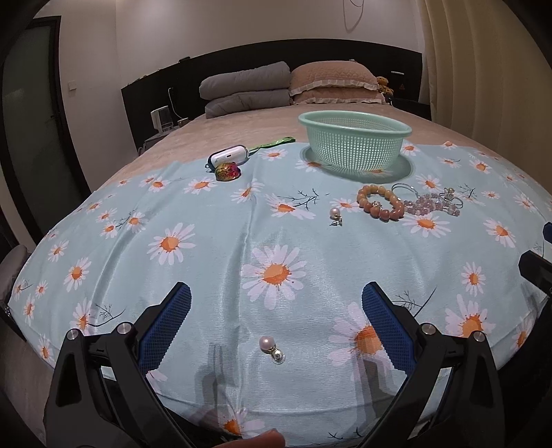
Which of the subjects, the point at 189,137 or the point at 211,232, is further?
the point at 189,137

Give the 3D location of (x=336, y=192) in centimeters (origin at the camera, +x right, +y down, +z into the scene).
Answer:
(8.4, -4.4, 28.3)

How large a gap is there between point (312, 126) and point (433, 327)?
0.30m

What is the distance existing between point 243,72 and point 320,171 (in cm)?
132.2

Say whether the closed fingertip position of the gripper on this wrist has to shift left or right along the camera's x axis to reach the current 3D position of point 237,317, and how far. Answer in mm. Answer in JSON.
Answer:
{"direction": "left", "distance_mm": 31}

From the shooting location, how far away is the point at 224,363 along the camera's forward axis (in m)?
0.13

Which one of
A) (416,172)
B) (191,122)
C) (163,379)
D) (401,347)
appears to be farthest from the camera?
(191,122)

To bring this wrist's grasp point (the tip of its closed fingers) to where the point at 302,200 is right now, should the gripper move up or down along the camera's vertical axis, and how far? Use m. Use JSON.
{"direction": "up", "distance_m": 0.066}

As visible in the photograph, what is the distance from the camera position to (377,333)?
87 mm

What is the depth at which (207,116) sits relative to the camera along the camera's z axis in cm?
130.6

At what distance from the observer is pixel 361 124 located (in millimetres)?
410

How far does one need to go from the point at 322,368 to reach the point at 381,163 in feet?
0.99

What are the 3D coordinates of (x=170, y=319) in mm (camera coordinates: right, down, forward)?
(-49, 44, 83)

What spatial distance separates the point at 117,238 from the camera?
0.24 m

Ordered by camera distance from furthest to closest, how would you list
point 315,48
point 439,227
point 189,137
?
point 315,48 → point 189,137 → point 439,227

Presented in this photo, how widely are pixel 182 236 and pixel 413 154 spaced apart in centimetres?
45.4

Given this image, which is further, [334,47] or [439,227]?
[334,47]

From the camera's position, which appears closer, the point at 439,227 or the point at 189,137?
the point at 439,227

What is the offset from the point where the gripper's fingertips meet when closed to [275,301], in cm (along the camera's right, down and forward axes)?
(0.0, 2.8, 3.4)

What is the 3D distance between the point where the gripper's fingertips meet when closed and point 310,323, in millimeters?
52

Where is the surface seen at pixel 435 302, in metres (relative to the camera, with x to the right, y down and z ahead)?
(0.137, 0.067, 0.135)

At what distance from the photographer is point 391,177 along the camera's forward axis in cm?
30.1

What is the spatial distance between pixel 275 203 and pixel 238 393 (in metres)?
0.21

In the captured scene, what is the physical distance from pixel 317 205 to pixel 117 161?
2182 millimetres

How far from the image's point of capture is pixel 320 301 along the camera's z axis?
0.16 m

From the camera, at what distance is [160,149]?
72.4 centimetres

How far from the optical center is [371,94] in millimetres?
1201
